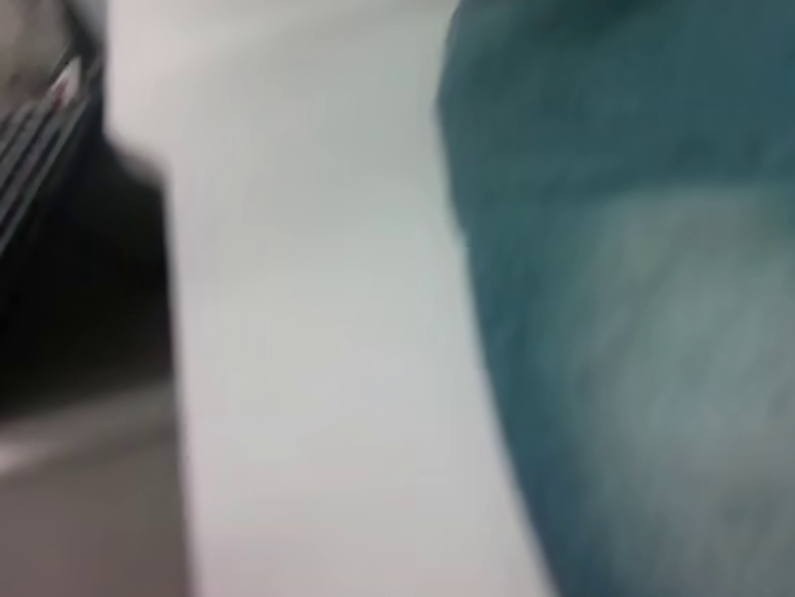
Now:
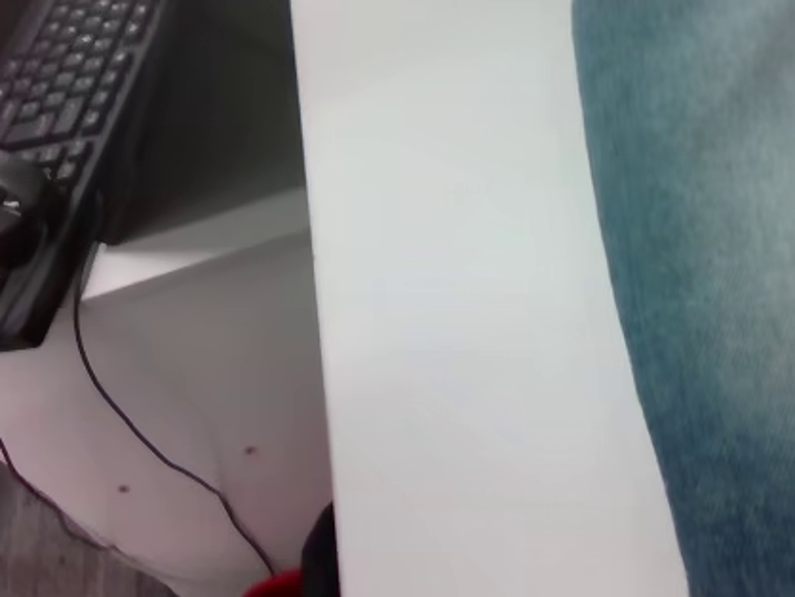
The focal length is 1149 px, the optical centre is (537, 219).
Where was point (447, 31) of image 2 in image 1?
[333, 258]
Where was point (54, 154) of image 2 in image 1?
out of view
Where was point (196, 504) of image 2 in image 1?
out of view
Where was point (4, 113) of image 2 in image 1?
out of view
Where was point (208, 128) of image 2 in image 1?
[60, 339]
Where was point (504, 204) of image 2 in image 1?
[381, 410]
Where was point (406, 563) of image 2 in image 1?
out of view
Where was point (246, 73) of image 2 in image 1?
[104, 287]
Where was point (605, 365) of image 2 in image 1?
[467, 552]
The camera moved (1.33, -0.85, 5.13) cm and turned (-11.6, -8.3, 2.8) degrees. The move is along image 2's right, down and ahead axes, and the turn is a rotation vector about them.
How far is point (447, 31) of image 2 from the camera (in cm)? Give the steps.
Match in image 1: (333, 258)
Lens distortion: small
With the camera's turn undone = (333, 258) rotated by (11.6, 8.3, -2.8) degrees = (497, 30)
Parallax in x = 497 - 447 = 50 px
Pixels from centre = 497 - 537 = -40 px
Depth = (focal length * move right - pixels from centre * move ahead) / parallax = (1149 * 1.33 - (-40) * 5.13) / 50 = (1528.17 - (-205.2)) / 50 = 1733.37 / 50 = 34.7 cm
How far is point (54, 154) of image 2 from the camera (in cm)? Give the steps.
Match in image 1: out of view, so can't triangulate
Depth ~ 67.6 cm
